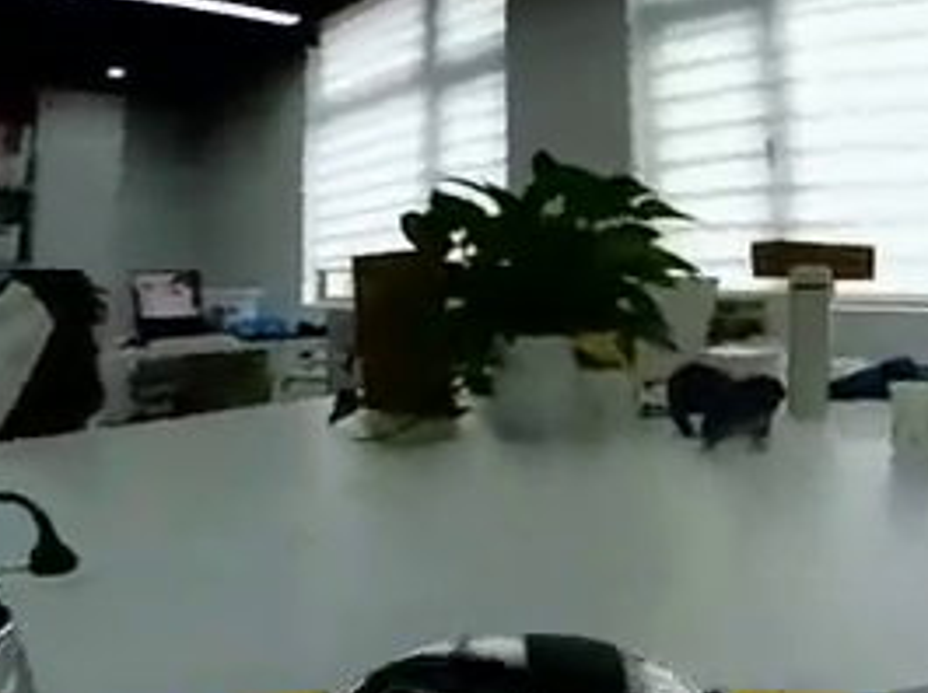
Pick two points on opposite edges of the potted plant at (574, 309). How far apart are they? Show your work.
Actual span ≈ 33.3 cm
Edge pixels: (529, 179), (612, 417)
Span in the image = √((612 − 529)² + (417 − 179)²) = 252 px
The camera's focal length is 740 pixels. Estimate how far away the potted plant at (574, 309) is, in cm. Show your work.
Distance from the camera = focal length × actual span ÷ span in the image = 740 × 33.3 ÷ 252 = 97.8 cm
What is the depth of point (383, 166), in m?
3.782
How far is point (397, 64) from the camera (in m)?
3.658
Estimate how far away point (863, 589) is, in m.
0.409
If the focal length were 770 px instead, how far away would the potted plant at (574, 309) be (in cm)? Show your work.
Distance from the camera = focal length × actual span ÷ span in the image = 770 × 33.3 ÷ 252 = 101.7 cm
